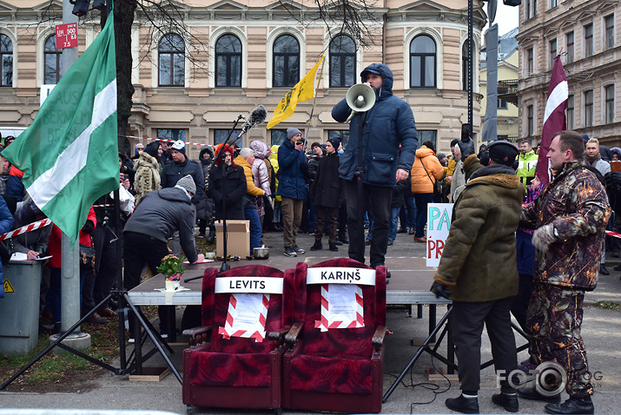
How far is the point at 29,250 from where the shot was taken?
22.7ft

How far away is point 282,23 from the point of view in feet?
94.4

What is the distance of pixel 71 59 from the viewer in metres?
6.84

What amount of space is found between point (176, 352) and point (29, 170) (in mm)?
2423

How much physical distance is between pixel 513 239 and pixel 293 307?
185 centimetres

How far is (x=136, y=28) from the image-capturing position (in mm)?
27859

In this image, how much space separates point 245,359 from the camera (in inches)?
199

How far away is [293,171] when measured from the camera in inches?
451

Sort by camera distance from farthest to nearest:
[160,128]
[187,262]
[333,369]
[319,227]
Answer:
[160,128] > [319,227] > [187,262] > [333,369]

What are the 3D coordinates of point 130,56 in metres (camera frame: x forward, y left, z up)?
(12.92, 3.52, 2.95)

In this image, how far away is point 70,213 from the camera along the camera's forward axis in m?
6.00

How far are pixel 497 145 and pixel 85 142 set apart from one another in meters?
3.72

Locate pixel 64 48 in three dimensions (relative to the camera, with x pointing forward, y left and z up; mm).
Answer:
(6781, 2529, 1640)

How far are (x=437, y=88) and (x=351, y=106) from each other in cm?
2408

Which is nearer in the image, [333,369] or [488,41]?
[333,369]

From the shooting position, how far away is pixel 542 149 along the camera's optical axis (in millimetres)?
6754

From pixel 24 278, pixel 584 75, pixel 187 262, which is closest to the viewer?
pixel 24 278

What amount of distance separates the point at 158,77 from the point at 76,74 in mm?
23873

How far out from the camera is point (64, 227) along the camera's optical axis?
595 centimetres

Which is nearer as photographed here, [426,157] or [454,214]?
[454,214]

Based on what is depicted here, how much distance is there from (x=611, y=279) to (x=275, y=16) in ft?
70.2

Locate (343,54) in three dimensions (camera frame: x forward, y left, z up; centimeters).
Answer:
(2917, -146, 678)

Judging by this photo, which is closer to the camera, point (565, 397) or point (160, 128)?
point (565, 397)
